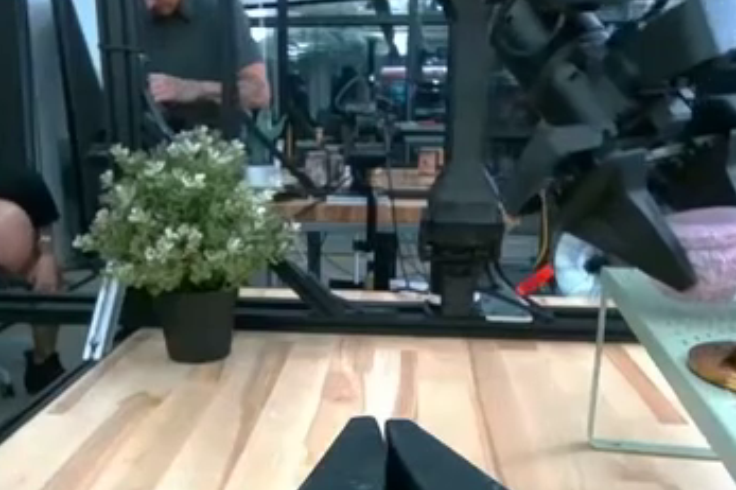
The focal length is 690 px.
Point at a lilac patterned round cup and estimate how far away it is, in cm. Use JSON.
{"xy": [726, 234], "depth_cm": 35.8}
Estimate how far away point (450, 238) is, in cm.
73.5
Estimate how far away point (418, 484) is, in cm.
8.3
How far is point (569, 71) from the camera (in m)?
0.399
